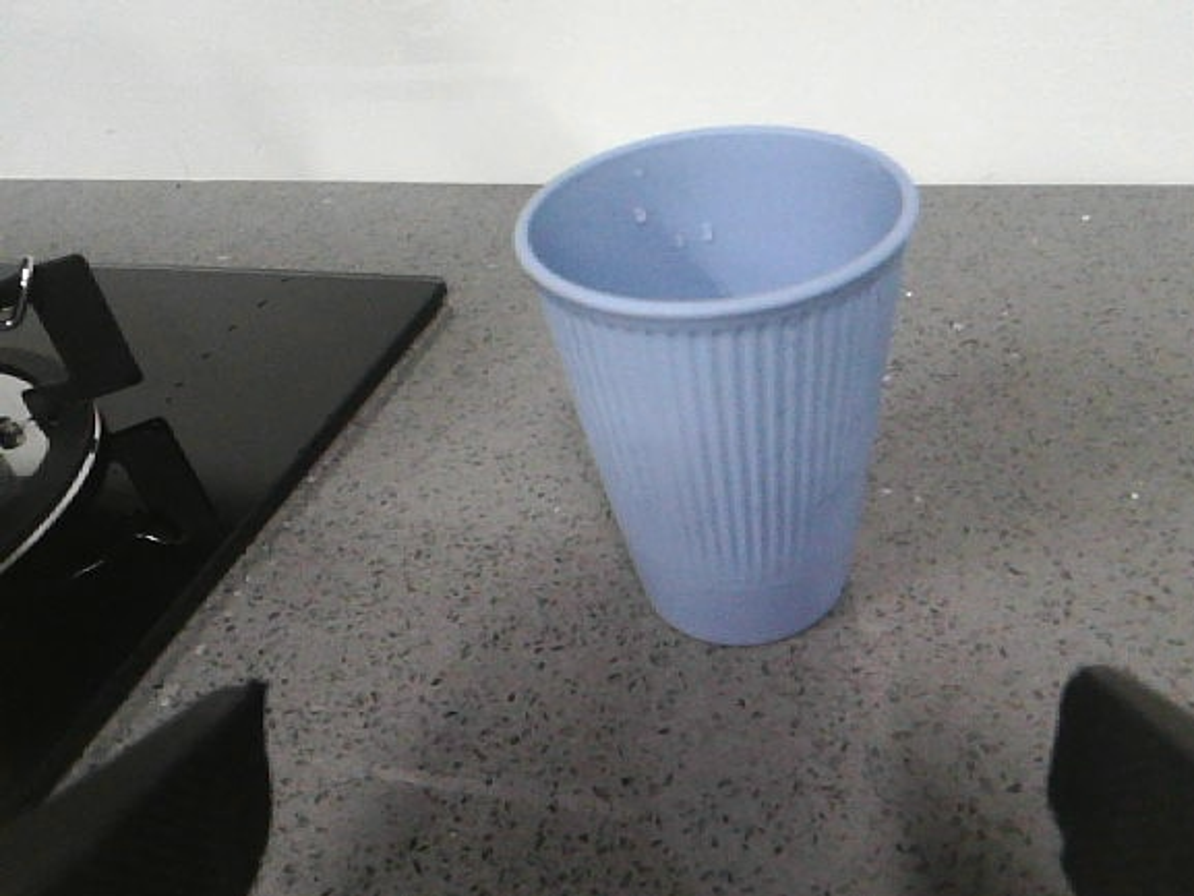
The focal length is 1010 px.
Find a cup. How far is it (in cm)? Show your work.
Position in the image: (714, 267)
Opposite edges: (646, 593), (734, 129)
Apparent size = √((734 − 646)² + (593 − 129)²) = 472 px
True size ≈ 11.2 cm
Distance from the camera = focal length × true size / apparent size = 1010 × 11.2 / 472 = 24.0 cm
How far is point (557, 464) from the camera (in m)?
0.320
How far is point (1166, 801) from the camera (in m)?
0.087
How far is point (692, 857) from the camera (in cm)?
21.2
